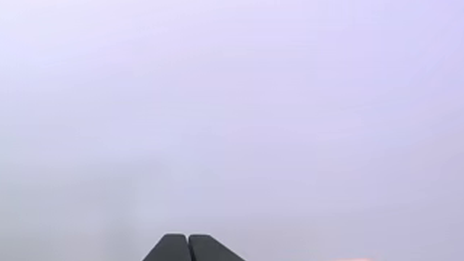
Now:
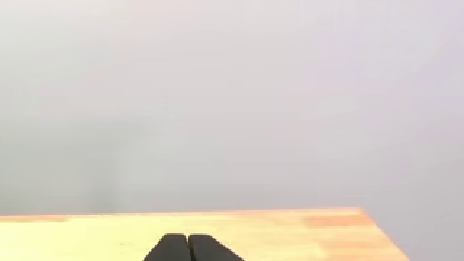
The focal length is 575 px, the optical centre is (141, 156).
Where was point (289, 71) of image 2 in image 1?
[296, 104]
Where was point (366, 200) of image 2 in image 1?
[381, 223]
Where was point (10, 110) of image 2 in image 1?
[27, 159]
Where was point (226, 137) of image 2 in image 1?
[239, 170]
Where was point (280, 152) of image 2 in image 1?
[292, 182]
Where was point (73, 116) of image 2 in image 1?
[87, 161]
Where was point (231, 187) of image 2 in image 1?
[246, 219]
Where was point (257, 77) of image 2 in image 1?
[265, 111]
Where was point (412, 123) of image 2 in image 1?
[422, 146]
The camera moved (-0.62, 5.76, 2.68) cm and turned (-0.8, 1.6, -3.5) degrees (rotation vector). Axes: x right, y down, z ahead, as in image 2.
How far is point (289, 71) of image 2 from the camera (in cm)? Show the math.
Same point in image 1: (296, 104)
Lens distortion: small
With the camera's turn undone = (296, 104) rotated by (0.8, -1.6, 3.5) degrees = (282, 105)
Shift in y = 105 − 71 = 34 px
Pixels from centre = 105 − 156 = -51 px
Depth = (focal length × move down − pixels from centre × move ahead) / shift = (575 × 5.76 − (-51) × 2.68) / 34 = (3312 − (-136.68)) / 34 = 3448.68 / 34 = 101.4 cm
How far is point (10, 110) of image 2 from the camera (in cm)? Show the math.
Same point in image 1: (27, 159)
Lens distortion: small
With the camera's turn undone = (27, 159) rotated by (0.8, -1.6, 3.5) degrees = (10, 143)
Shift in y = 143 − 110 = 33 px
Pixels from centre = 143 − 156 = -13 px
Depth = (focal length × move down − pixels from centre × move ahead) / shift = (575 × 5.76 − (-13) × 2.68) / 33 = (3312 − (-34.84)) / 33 = 3346.84 / 33 = 101.4 cm
